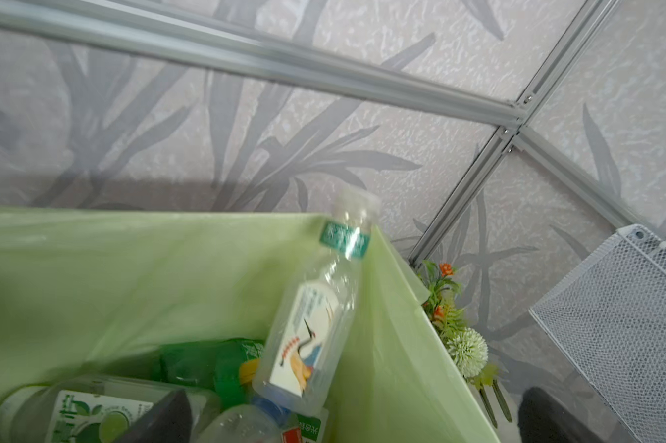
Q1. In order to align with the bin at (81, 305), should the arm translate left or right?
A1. Left.

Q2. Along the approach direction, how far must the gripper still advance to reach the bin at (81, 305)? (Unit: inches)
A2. 4.5 in.

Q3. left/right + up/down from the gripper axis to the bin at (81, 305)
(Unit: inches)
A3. Left 7.1 in, down 2.4 in.

